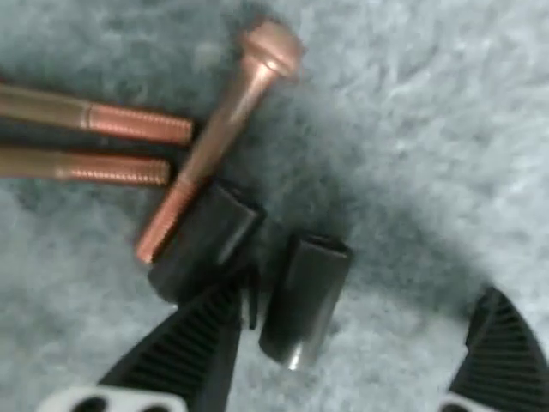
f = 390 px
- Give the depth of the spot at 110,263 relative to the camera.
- About 12.0 centimetres.
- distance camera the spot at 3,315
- I'd say 12.5 centimetres.
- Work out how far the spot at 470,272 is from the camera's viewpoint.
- It's about 11.5 centimetres away.
